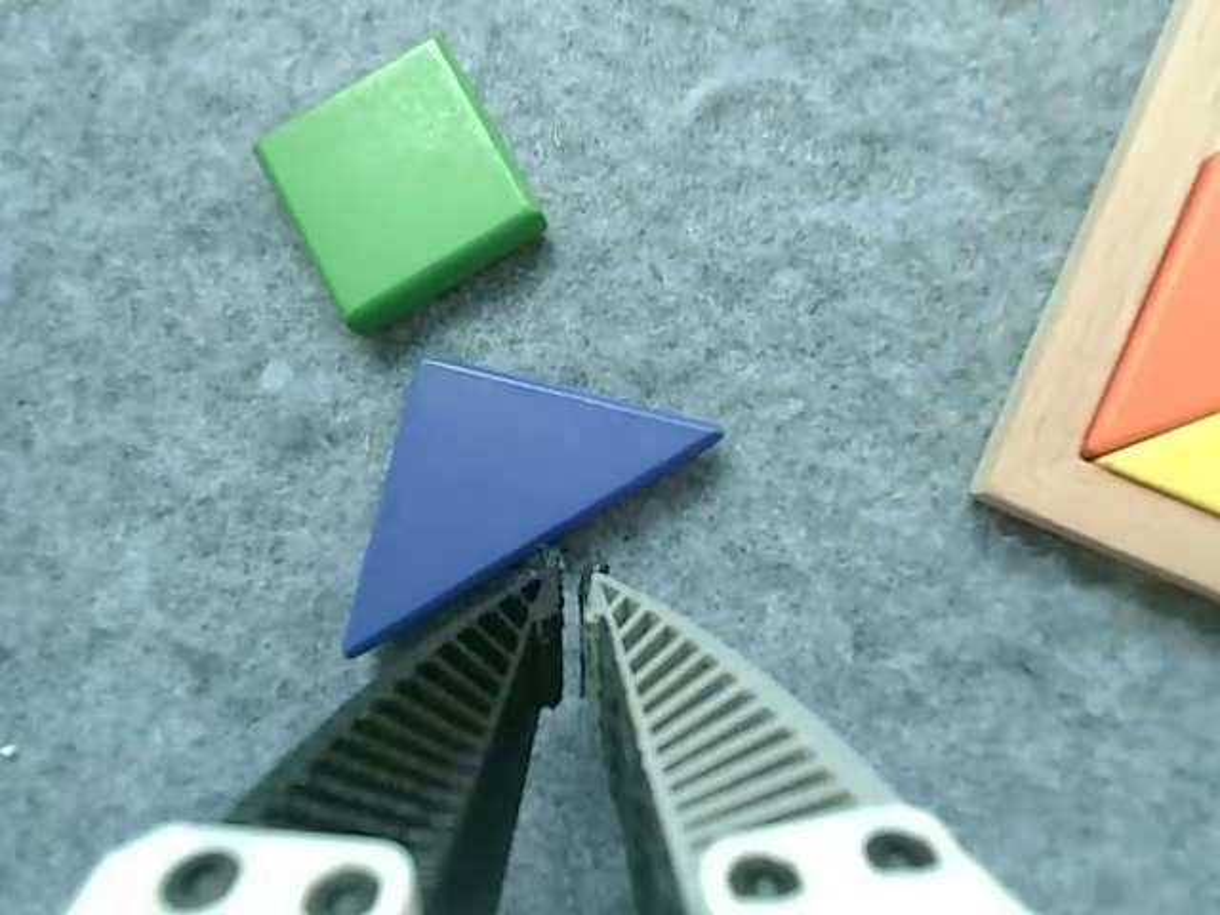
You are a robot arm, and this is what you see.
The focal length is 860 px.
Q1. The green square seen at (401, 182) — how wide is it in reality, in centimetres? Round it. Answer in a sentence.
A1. Measured across, the green square seen at (401, 182) comes to 3 cm.

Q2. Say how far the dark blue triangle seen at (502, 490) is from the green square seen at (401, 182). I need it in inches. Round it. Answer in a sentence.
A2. The distance separating the dark blue triangle seen at (502, 490) and the green square seen at (401, 182) is roughly 2 in.

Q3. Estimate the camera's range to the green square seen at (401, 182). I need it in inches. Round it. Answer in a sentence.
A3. From the lens, the green square seen at (401, 182) is about 5 in away.

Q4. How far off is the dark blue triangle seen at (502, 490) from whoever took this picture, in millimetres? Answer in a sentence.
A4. The camera is separated from the dark blue triangle seen at (502, 490) by 127 mm.

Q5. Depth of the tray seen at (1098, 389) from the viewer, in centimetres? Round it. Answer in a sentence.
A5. The range from the camera to the tray seen at (1098, 389) is 12 cm.

